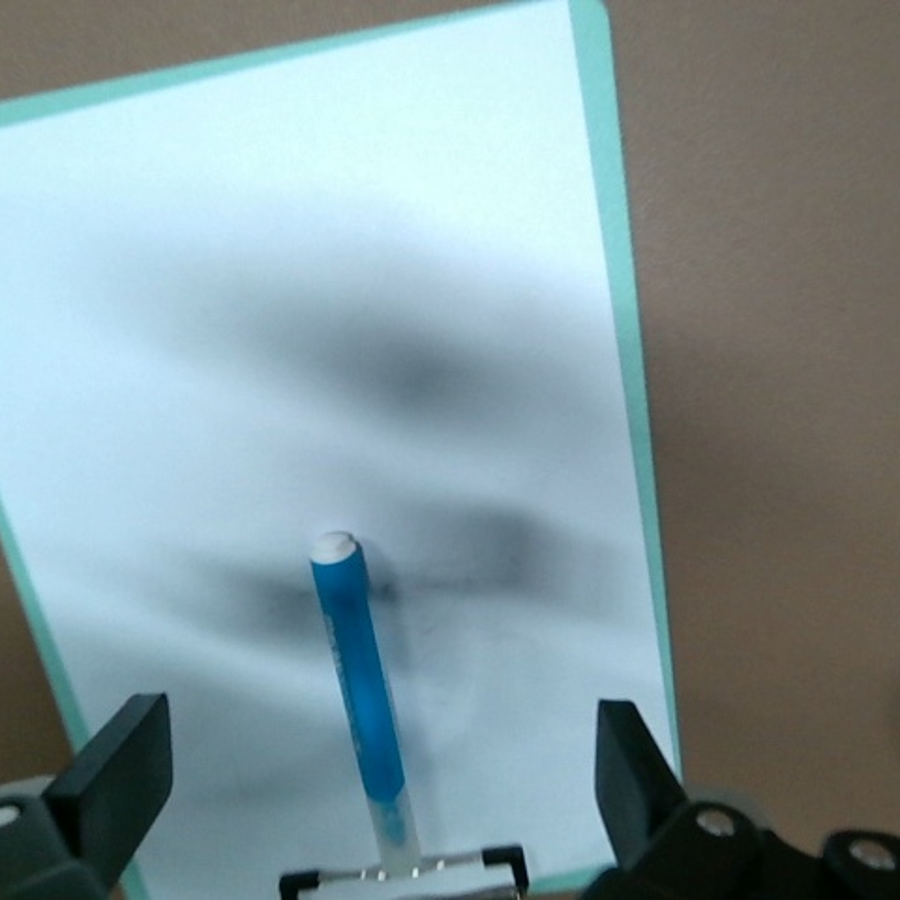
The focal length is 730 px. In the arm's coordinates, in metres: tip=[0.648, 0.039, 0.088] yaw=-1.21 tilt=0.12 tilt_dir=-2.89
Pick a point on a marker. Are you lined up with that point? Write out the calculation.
Marker: pixel (340, 563)
Spot straight below the gripper: (406, 567)
Offset right in the image: about -0.021 m
Offset up in the image: about 0.007 m
Image right, in the arm's axes = (cos(yaw), sin(yaw)) = (cos(-1.21), sin(-1.21)) = (0.353, -0.936)
Image up, in the arm's axes = (-sin(yaw), cos(yaw)) = (0.936, 0.353)
Move = offset right * image right + offset up * image up = -0.021 * (0.353, -0.936) + 0.007 * (0.936, 0.353) = (-0.001, 0.022) m
New position = tip + move = (0.648, 0.039) + (-0.001, 0.022) = (0.647, 0.061) m
Length of the move = sqrt((-0.001)^2 + 0.022^2) = 0.022 m
Lined up (within 0.02 m)? 0.022 >= 0.02, so no
